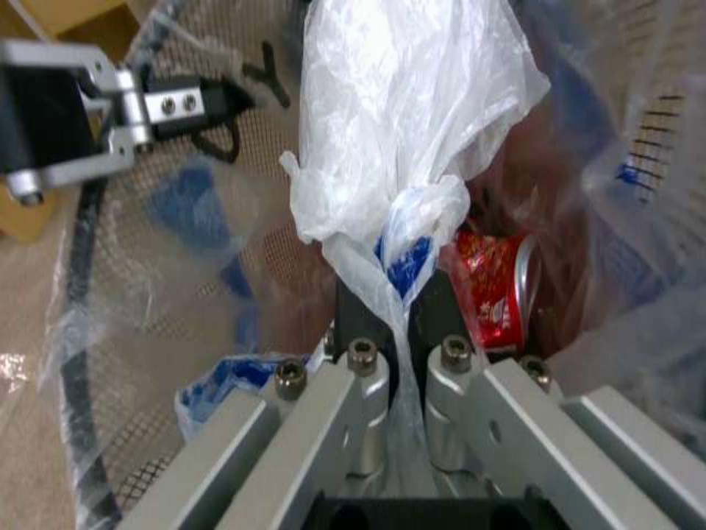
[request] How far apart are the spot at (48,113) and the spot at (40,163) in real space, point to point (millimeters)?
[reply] 14 mm
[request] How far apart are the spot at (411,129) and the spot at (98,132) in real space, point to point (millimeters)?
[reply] 126 mm
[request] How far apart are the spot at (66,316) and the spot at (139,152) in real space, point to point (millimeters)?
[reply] 60 mm
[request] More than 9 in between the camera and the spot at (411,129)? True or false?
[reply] False
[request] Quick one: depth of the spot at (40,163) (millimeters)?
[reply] 122 mm
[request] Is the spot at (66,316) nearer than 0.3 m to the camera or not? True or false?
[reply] True
